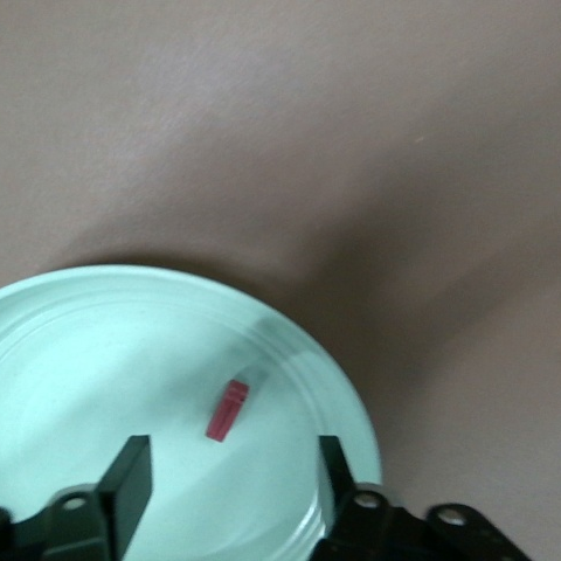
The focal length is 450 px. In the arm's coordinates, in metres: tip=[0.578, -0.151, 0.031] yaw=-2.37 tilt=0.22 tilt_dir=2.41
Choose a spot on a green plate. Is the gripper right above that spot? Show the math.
Green plate: at (18, 402)
Spot straight below the gripper: (236, 417)
Offset right in the image ≈ -0.092 m
Offset up in the image ≈ 0.006 m
Image right, in the arm's axes = (cos(yaw), sin(yaw)) = (cos(-2.37), sin(-2.37)) = (-0.717, -0.697)
Image up, in the arm's axes = (-sin(yaw), cos(yaw)) = (0.697, -0.717)
Move = offset right × image right + offset up × image up = -0.092 × (-0.717, -0.697) + 0.006 × (0.697, -0.717) = (0.070, 0.060) m
Target = tip + move = (0.578, -0.151) + (0.070, 0.060) = (0.648, -0.091) m
Length of the move = √(0.070² + 0.060²) = 0.092 m
Lined up (within 0.02 m)? 0.092 ≥ 0.02, so no
